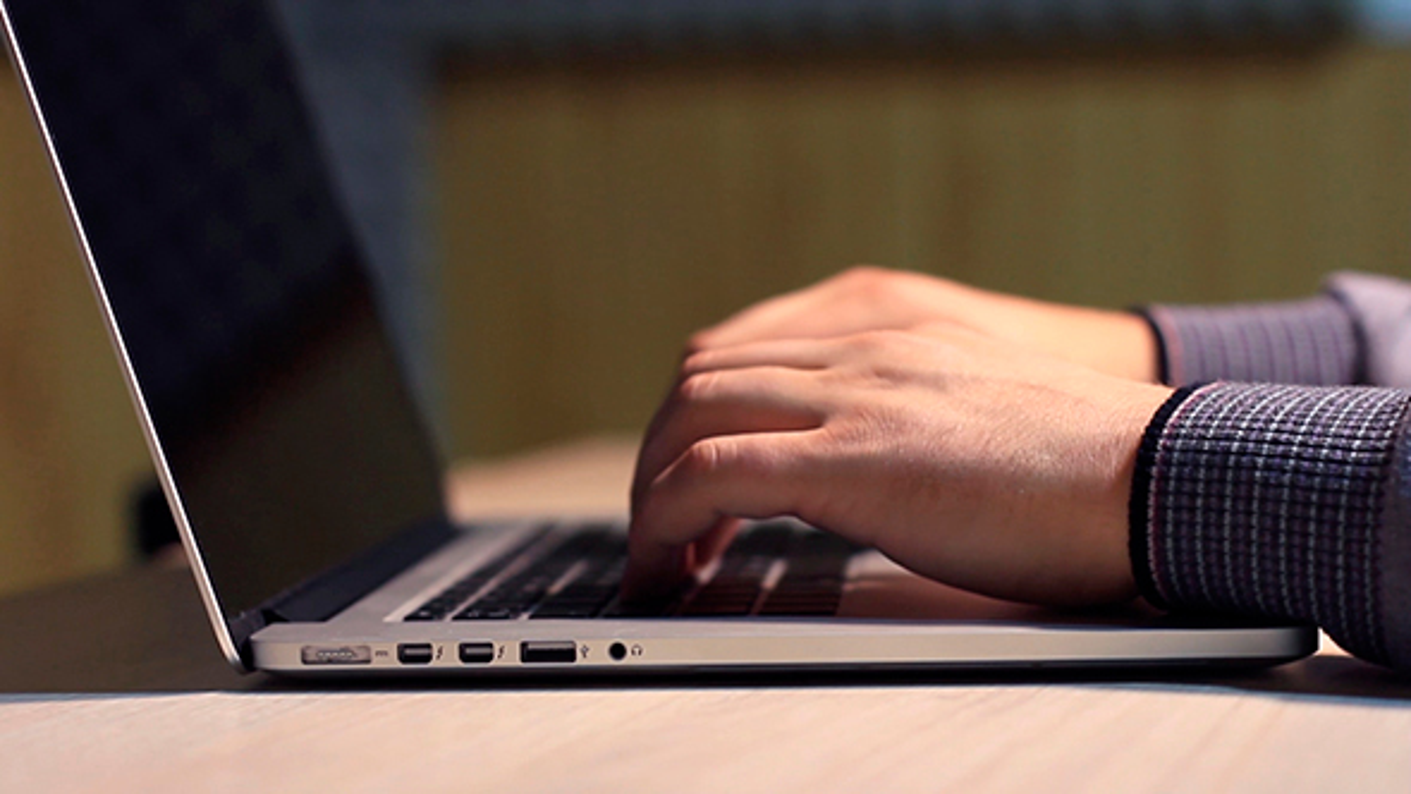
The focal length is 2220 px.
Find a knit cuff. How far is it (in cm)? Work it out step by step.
Pixel: (1259, 343)
Endpoints: (1158, 340), (1359, 345)
Size in pixels = √((1359 − 1158)² + (345 − 340)²) = 201 px
True size ≈ 5.7 cm
Depth = focal length × true size ÷ size in pixels = 2220 × 5.7 ÷ 201 = 63.0 cm
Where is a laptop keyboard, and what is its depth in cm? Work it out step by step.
Pixel: (601, 563)
Endpoints: (410, 615), (845, 567)
Size in pixels = √((845 − 410)² + (615 − 567)²) = 438 px
True size ≈ 9.8 cm
Depth = focal length × true size ÷ size in pixels = 2220 × 9.8 ÷ 438 = 49.7 cm
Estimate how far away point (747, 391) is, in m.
0.470
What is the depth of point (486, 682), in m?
0.422
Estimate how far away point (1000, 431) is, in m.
0.442
